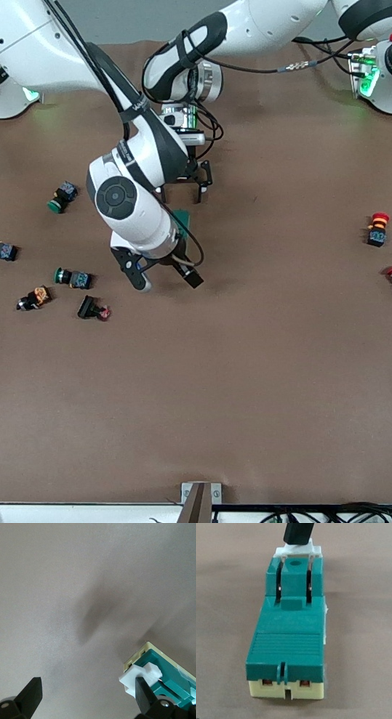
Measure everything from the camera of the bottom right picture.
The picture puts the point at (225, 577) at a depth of twelve inches.
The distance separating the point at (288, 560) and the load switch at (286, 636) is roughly three inches.
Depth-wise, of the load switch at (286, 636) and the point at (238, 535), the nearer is the load switch at (286, 636).
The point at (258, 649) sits six inches from the camera.
